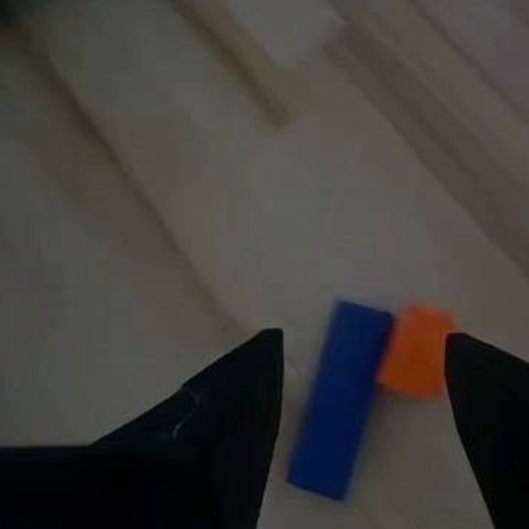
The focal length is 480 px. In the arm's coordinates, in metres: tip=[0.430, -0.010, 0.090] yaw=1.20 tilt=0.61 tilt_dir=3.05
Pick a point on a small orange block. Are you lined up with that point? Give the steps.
Small orange block: at (416, 353)
Going straight down, the gripper lands at: (388, 360)
Gap right in the image: about 0.010 m
Gap up in the image: about 0.002 m
Image right, in the arm's axes = (cos(yaw), sin(yaw)) = (cos(1.20), sin(1.20)) = (0.362, 0.932)
Image up, in the arm's axes = (-sin(yaw), cos(yaw)) = (-0.932, 0.362)
Move = gap right * image right + gap up * image up = 0.010 * (0.362, 0.932) + 0.002 * (-0.932, 0.362) = (0.002, 0.010) m
Goal = tip + move = (0.430, -0.010) + (0.002, 0.010) = (0.432, 0.000) m
Length of the move = sqrt(0.002^2 + 0.010^2) = 0.010 m
Lined up (within 0.02 m)? 0.010 < 0.02, so yes
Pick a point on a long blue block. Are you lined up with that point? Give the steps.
Long blue block: at (338, 397)
Going straight down, the gripper lands at: (388, 360)
Gap right in the image: about -0.020 m
Gap up in the image: about -0.014 m
Image right, in the arm's axes = (cos(yaw), sin(yaw)) = (cos(1.20), sin(1.20)) = (0.362, 0.932)
Image up, in the arm's axes = (-sin(yaw), cos(yaw)) = (-0.932, 0.362)
Move = gap right * image right + gap up * image up = -0.020 * (0.362, 0.932) + (-0.014) * (-0.932, 0.362) = (0.006, -0.024) m
Goal = tip + move = (0.430, -0.010) + (0.006, -0.024) = (0.436, -0.034) m
Length of the move = sqrt(0.006^2 + (-0.024)^2) = 0.025 m
Lined up (within 0.02 m)? 0.025 >= 0.02, so no
